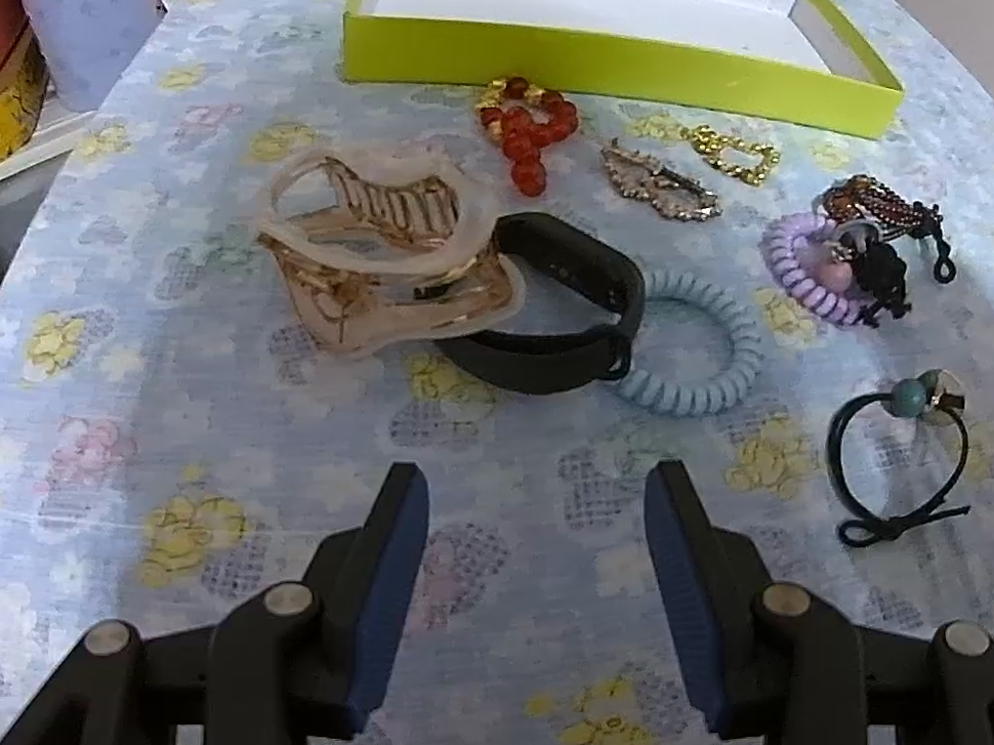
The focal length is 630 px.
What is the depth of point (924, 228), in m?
0.24
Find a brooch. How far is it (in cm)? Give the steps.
Pixel: (658, 188)
Opposite edges: (602, 159), (714, 217)
Size in pixels = sqrt((714 - 602)^2 + (217 - 159)^2) = 126 px
Physical size ≈ 4.9 cm
Distance = focal length * physical size / size in pixels = 630 * 4.9 / 126 = 24.5 cm
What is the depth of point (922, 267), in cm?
23.7
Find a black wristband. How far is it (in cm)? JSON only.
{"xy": [551, 309], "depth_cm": 19.6}
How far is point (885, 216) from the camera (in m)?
0.24
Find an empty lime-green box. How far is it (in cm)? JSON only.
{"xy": [615, 61], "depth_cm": 26.3}
